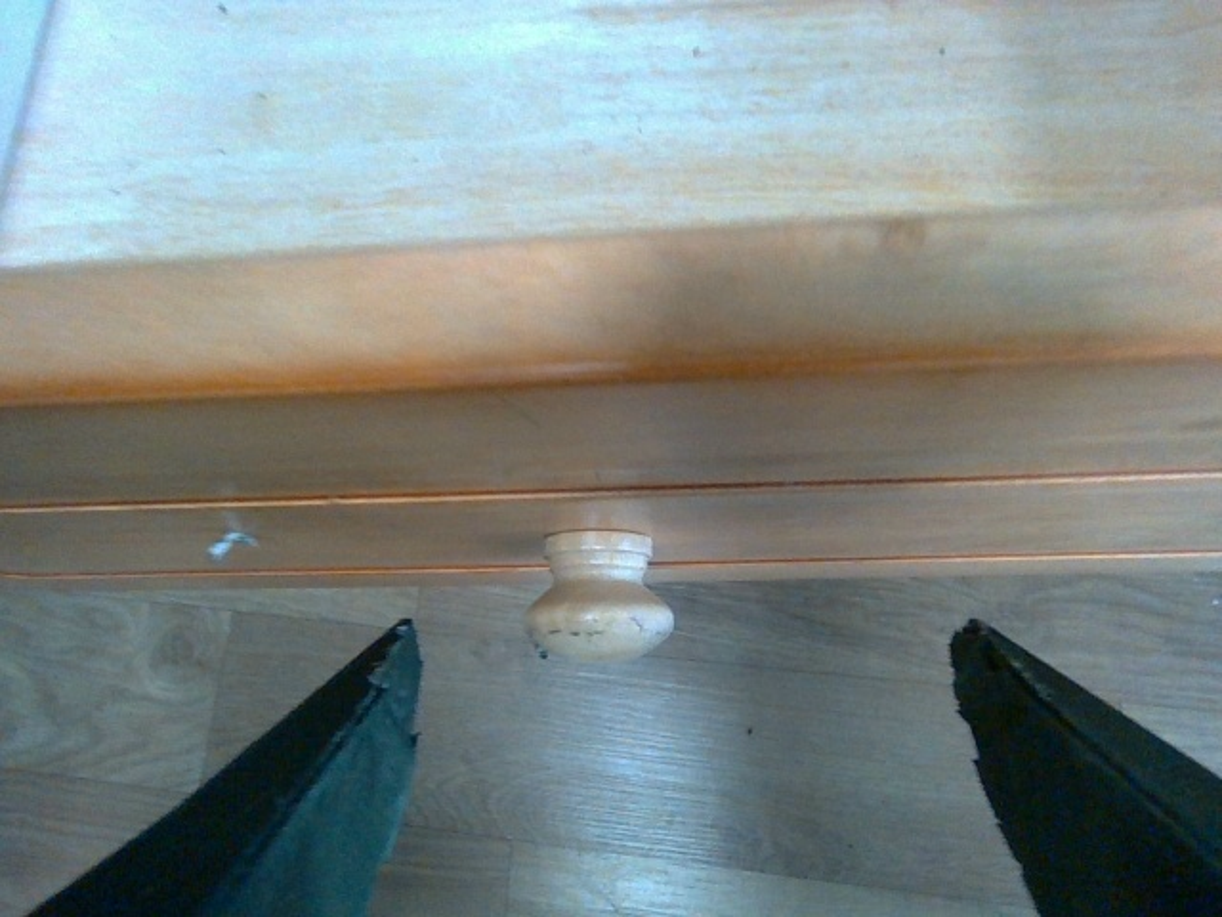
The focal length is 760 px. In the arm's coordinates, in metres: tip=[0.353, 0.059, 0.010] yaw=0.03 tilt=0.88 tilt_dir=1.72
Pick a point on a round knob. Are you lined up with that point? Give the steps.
Round knob: at (596, 598)
Going straight down, the gripper lands at: (678, 655)
Offset right in the picture ≈ -0.013 m
Offset up in the picture ≈ 0.007 m
Picture right, in the arm's axes = (cos(yaw), sin(yaw)) = (cos(0.03), sin(0.03)) = (1.000, 0.030)
Picture up, in the arm's axes = (-sin(yaw), cos(yaw)) = (-0.030, 1.000)
Move = offset right × picture right + offset up × picture up = -0.013 × (1.000, 0.030) + 0.007 × (-0.030, 1.000) = (-0.013, 0.007) m
New position = tip + move = (0.353, 0.059) + (-0.013, 0.007) = (0.340, 0.066) m
Length of the move = √((-0.013)² + 0.007²) = 0.015 m
Lined up (within 0.02 m)? 0.015 < 0.02, so yes
